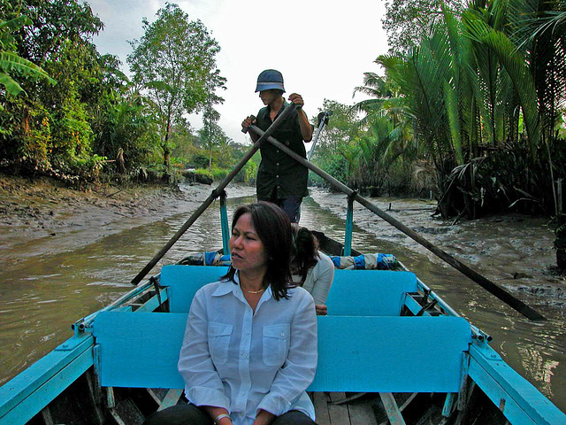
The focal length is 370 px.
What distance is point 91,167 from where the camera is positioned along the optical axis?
1119cm

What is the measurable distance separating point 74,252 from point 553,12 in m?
7.35

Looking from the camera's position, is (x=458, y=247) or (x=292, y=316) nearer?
(x=292, y=316)

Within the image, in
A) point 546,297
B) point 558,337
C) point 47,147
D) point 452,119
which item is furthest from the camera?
point 47,147

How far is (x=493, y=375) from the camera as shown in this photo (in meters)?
1.36

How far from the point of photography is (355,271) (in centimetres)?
251

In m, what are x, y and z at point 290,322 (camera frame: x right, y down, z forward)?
(0.03, 0.41, 1.39)

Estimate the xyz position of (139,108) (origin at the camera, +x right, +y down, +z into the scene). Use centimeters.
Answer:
(-564, -407, 1470)

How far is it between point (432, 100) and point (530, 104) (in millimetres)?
2151

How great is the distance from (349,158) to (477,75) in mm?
17232

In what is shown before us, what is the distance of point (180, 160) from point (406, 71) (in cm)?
1836

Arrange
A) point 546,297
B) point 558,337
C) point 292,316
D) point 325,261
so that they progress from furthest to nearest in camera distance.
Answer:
point 546,297 → point 558,337 → point 325,261 → point 292,316

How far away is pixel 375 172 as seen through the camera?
22.2 m

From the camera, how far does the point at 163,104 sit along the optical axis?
19141 millimetres

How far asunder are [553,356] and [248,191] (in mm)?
32363

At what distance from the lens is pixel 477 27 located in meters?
5.67

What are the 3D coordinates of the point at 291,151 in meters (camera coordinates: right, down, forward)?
(0.08, -0.54, 3.37)

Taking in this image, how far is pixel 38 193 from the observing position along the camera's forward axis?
29.8 ft

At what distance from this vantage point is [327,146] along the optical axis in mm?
46312

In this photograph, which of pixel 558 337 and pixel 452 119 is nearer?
pixel 558 337

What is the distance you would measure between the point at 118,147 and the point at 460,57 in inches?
479

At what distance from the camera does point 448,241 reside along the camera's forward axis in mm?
7031

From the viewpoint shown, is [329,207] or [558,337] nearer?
[558,337]
